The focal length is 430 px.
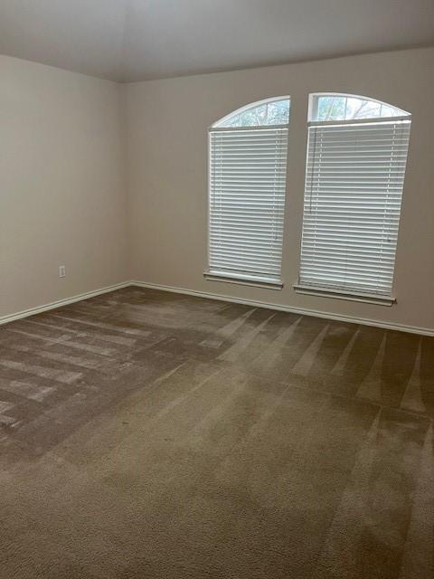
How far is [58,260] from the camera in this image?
4.58m

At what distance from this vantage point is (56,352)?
136 inches

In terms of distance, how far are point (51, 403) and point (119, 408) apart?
441 mm

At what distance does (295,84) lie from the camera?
408cm

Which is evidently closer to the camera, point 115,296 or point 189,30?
point 189,30

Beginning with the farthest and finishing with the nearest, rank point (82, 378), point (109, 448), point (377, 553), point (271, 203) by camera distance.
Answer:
point (271, 203) > point (82, 378) > point (109, 448) > point (377, 553)

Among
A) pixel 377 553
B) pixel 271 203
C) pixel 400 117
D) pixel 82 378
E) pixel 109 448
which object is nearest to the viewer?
pixel 377 553

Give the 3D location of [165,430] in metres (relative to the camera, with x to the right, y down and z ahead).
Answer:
(-0.29, 0.80, 2.42)

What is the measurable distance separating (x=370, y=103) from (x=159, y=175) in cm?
242

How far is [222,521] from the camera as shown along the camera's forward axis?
1.79 metres

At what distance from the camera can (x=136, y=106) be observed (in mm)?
5043

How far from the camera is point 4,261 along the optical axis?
13.2ft

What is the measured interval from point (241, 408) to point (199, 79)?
3548 mm

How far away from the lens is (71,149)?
4.54 metres

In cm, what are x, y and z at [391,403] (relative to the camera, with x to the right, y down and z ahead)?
(112, 73, 276)

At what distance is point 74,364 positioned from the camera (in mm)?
3238

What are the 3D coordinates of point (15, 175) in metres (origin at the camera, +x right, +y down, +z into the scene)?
(-1.88, -1.07, 4.00)

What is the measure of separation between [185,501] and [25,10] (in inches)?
147

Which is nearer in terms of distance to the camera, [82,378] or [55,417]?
[55,417]

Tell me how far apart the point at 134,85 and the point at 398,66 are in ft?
9.47

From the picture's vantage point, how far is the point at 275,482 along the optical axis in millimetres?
2020

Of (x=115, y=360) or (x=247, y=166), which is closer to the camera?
(x=115, y=360)

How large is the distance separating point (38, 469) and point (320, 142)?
11.7ft
